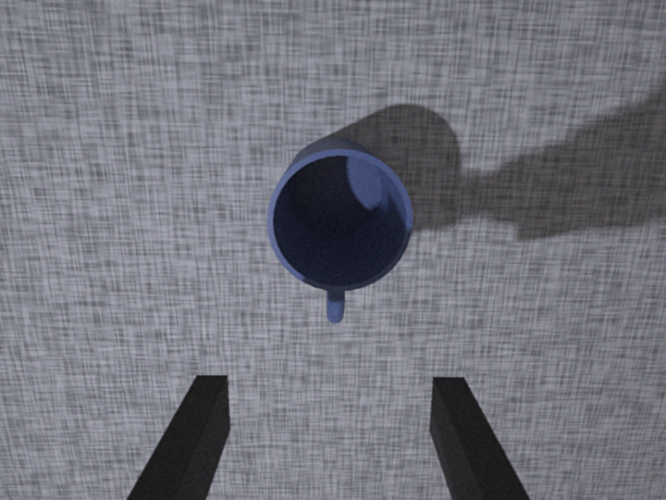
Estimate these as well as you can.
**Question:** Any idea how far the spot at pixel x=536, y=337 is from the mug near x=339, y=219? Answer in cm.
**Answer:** Around 18.9 cm, point to point.

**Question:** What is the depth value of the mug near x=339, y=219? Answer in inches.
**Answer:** It's roughly 12.9 in from the lens.

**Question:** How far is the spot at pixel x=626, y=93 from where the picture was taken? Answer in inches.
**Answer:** Around 12.2 in.

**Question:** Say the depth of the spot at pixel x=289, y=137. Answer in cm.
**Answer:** The camera is 31.3 cm from the spot at pixel x=289, y=137.

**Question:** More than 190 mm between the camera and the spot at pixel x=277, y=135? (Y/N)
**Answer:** Y

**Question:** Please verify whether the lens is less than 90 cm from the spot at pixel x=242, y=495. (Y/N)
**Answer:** Y

